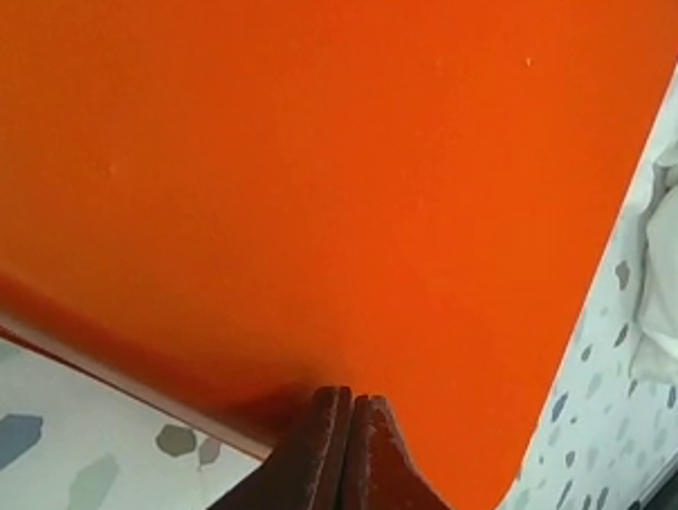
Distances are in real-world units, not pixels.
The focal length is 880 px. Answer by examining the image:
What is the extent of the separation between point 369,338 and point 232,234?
4.1cm

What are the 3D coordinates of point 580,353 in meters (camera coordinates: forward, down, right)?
(0.399, 0.046, 0.112)

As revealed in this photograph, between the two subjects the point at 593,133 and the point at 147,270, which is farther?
the point at 593,133

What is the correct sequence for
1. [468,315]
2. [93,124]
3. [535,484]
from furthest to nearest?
[535,484], [468,315], [93,124]

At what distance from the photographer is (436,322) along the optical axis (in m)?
0.176

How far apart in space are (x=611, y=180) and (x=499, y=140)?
0.057 meters

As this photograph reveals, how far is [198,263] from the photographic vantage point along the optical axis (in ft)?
0.414

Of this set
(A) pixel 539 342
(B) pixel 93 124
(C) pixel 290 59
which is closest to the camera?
(B) pixel 93 124

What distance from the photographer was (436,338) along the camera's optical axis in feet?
0.581

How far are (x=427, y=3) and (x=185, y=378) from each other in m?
0.079

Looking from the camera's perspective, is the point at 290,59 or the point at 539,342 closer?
the point at 290,59

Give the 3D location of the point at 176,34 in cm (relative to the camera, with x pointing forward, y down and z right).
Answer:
(11.7, -2.9, -2.1)

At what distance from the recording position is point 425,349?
6.88 inches

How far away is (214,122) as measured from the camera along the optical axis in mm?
124

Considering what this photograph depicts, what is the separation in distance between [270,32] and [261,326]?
45mm

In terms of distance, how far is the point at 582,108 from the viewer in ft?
0.677

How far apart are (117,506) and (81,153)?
0.134 meters

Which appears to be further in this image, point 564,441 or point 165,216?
point 564,441

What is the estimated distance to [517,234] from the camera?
0.195m

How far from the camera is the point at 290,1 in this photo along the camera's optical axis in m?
0.131

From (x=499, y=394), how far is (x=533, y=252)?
34 millimetres

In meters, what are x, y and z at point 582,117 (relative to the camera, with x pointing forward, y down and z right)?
(0.207, -0.033, 0.059)

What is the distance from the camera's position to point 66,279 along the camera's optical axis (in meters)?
0.111
